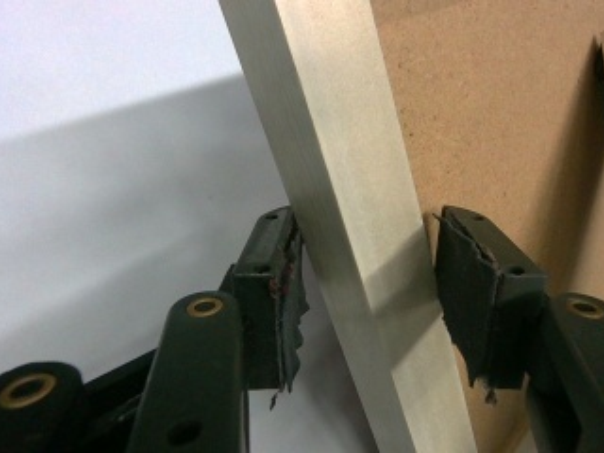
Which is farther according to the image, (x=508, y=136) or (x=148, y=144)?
(x=148, y=144)

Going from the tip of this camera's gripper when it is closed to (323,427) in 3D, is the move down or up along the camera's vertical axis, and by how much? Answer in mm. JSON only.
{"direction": "down", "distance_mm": 69}

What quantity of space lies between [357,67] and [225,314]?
0.051m

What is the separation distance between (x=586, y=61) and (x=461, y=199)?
0.105m

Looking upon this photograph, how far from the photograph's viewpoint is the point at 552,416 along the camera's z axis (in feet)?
0.205

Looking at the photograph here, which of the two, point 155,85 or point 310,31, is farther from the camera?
point 155,85

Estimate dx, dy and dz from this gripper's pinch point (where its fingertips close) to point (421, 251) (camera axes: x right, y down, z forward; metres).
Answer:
(0.009, -0.002, -0.021)

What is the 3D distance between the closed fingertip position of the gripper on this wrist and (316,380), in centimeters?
7.4

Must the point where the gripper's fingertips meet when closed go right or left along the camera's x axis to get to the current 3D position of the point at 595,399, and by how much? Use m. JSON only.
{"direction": "right", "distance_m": 0.020}

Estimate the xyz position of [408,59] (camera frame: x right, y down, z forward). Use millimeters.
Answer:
(25, -40, 96)

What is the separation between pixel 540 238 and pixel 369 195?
0.110 m

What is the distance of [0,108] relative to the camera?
0.570 feet

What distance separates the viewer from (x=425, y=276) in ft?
0.303

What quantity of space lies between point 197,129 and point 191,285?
76 mm

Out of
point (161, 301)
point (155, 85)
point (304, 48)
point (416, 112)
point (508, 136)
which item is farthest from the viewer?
point (155, 85)

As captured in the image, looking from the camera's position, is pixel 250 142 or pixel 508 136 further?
pixel 250 142

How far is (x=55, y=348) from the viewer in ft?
0.467

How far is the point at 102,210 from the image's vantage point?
0.548 feet

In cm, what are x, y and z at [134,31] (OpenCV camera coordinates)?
(-8.3, -9.8, 21.1)

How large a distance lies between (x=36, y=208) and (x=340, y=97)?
13.6cm

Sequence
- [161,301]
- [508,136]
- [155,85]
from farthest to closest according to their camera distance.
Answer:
1. [155,85]
2. [161,301]
3. [508,136]

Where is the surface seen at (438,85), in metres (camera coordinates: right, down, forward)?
(0.035, -0.036, 0.101)

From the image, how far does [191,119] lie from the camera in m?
0.197

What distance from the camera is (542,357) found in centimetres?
6.7

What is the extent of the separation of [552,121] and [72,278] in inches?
7.37

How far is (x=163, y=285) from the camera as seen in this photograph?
0.160 metres

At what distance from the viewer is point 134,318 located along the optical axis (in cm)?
15.3
